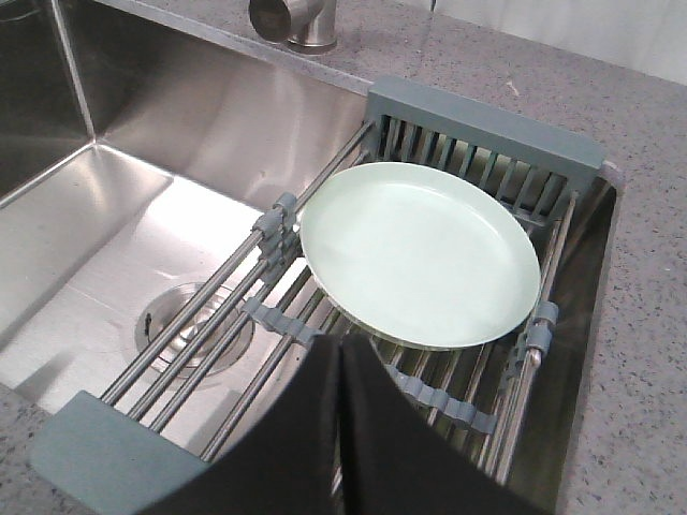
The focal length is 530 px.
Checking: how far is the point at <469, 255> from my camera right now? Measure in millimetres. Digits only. 382
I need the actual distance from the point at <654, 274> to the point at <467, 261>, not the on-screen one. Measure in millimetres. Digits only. 115
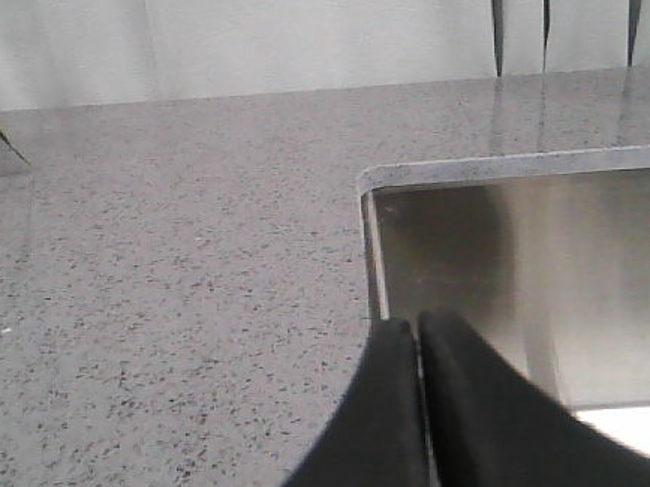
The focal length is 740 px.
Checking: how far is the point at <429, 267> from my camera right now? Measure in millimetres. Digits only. 459
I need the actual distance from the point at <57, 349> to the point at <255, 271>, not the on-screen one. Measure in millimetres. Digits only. 88
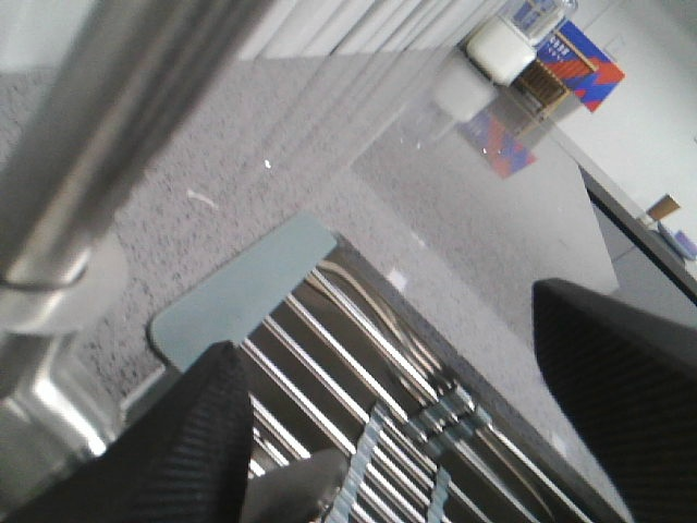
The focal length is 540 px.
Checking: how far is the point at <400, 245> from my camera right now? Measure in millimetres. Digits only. 462
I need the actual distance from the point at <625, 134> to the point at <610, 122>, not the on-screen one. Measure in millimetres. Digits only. 66
